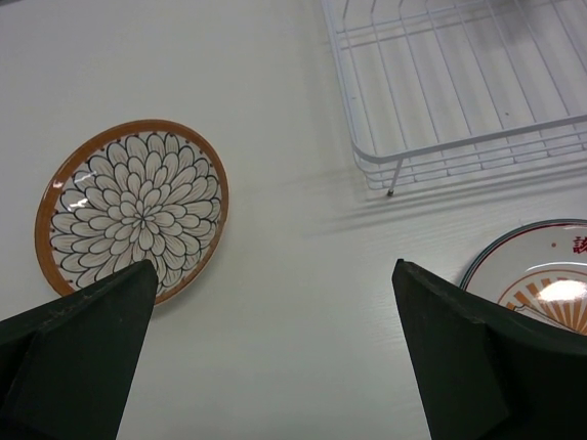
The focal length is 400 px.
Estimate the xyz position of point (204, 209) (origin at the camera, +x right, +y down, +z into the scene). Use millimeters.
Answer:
(-90, -11, 405)

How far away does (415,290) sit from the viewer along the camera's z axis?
127 millimetres

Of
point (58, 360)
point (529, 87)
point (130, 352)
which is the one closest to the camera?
point (58, 360)

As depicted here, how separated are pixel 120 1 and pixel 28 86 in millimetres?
172

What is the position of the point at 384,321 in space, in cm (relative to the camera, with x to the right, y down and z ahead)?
(7.9, 8.9, 34.9)

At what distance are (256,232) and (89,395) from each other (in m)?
0.299

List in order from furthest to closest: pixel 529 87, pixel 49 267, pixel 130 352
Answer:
1. pixel 529 87
2. pixel 49 267
3. pixel 130 352

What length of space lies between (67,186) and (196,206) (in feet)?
0.467

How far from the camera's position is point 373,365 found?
0.338 meters

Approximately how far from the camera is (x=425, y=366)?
119 mm

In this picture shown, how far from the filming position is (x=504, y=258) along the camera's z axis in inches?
13.81

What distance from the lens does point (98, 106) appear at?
0.491 metres

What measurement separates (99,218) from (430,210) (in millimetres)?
338

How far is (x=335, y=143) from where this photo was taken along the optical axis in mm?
420

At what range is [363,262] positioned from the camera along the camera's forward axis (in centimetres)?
37.1

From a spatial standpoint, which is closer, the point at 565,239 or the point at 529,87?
the point at 565,239

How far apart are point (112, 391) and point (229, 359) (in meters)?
0.255

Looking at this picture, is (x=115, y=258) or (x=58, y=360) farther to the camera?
(x=115, y=258)

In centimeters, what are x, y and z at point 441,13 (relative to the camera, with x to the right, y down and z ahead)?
(17.0, -23.8, 46.0)

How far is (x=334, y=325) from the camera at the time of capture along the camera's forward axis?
35.4 cm

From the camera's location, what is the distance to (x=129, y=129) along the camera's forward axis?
428 mm

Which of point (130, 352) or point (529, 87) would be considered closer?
point (130, 352)

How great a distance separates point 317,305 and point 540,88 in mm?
316
